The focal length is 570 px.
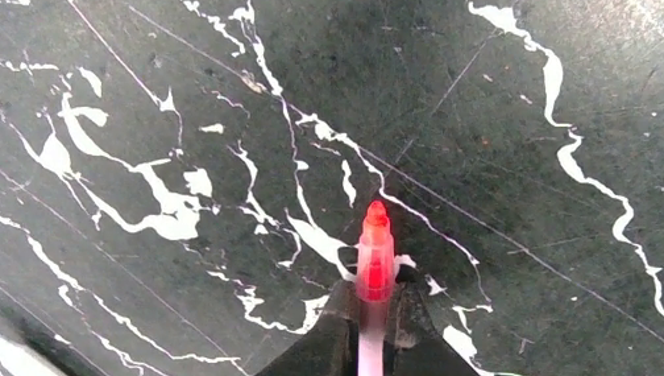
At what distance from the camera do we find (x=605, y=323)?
0.143 m

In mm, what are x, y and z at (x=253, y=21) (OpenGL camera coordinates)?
(-15, 33, -118)

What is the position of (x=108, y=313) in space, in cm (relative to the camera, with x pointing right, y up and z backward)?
(-6.3, -3.6, -17.1)

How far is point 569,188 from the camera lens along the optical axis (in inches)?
4.88

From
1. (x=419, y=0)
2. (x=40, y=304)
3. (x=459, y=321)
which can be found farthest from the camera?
(x=40, y=304)

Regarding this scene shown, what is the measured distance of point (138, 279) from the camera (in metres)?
0.161

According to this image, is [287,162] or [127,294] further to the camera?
[127,294]

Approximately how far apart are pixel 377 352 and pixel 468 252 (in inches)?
1.59

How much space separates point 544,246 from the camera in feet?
0.437

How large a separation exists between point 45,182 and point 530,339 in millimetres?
131

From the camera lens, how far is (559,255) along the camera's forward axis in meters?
0.134

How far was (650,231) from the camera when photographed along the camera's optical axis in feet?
0.413

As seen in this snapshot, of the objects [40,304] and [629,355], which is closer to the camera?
[629,355]

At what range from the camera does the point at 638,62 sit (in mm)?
107

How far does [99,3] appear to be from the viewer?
0.122 m

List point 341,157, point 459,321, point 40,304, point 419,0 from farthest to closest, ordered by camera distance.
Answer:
point 40,304 → point 459,321 → point 341,157 → point 419,0

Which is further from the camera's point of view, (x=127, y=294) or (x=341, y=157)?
(x=127, y=294)

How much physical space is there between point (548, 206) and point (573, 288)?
27mm

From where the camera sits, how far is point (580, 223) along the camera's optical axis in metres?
0.128

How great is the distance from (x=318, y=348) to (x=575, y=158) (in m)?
0.069

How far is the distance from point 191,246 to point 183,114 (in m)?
0.037

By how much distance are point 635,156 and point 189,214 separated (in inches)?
4.16

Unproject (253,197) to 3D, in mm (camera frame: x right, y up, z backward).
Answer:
(-18, -2, -141)
